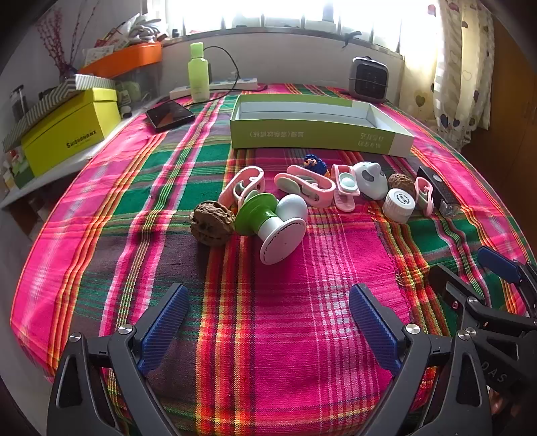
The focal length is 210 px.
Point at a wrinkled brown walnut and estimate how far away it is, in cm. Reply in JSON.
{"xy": [211, 220], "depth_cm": 12.3}
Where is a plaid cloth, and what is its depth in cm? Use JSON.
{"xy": [269, 353], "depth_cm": 9.2}
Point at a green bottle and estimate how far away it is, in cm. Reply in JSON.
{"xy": [198, 67], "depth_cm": 34.3}
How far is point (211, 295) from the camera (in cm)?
11.5
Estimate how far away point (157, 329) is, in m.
0.072
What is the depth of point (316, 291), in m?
0.116
